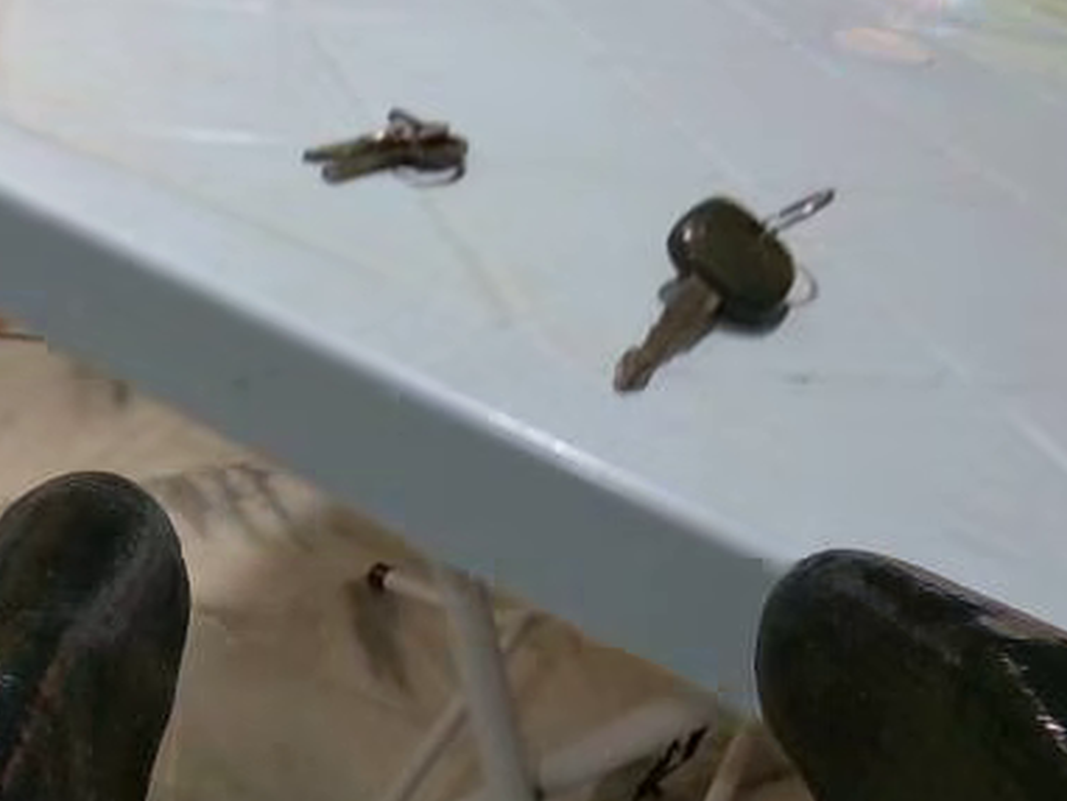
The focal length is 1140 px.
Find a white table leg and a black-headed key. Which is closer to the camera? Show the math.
White table leg: at (512, 794), depth ≈ 60.7 cm
Black-headed key: at (730, 260), depth ≈ 28.6 cm
Comparison: 28.6 < 60.7
Closer to the camera: black-headed key
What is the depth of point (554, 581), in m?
0.243
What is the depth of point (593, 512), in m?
0.231
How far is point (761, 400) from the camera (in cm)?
26.2
